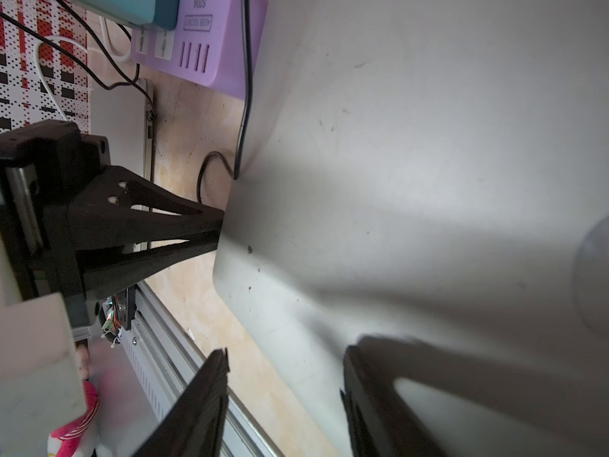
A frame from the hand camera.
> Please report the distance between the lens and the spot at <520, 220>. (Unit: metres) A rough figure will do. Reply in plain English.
Seen from the camera, the spot at <520, 220> lies at a depth of 0.07 m.
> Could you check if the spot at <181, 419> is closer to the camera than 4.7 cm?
No.
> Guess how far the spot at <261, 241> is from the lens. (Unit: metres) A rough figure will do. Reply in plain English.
From the lens, the spot at <261, 241> is about 0.13 m away.
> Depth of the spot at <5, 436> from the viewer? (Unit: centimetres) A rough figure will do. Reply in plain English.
The range from the camera to the spot at <5, 436> is 6 cm.
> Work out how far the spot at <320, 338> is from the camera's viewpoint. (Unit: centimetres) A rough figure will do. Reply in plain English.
The distance from the camera to the spot at <320, 338> is 11 cm.
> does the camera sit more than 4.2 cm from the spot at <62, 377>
Yes.
